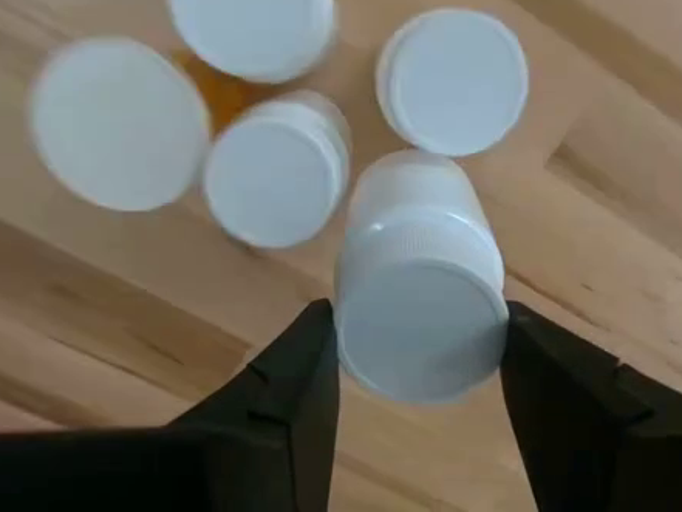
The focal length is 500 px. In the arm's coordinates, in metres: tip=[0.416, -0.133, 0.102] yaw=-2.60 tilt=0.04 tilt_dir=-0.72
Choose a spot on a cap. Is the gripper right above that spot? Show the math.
Cap: at (116, 107)
Going straight down, the gripper lands at: (425, 317)
Error right in the image ≈ -0.077 m
Error up in the image ≈ 0.042 m
Image right, in the arm's axes = (cos(yaw), sin(yaw)) = (cos(-2.60), sin(-2.60)) = (-0.857, -0.516)
Image up, in the arm's axes = (-sin(yaw), cos(yaw)) = (0.516, -0.857)
Move = error right × image right + error up × image up = -0.077 × (-0.857, -0.516) + 0.042 × (0.516, -0.857) = (0.088, 0.004) m
Target = tip + move = (0.416, -0.133) + (0.088, 0.004) = (0.504, -0.129) m
Length of the move = √(0.088² + 0.004²) = 0.088 m
Lined up (within 0.02 m)? 0.088 ≥ 0.02, so no
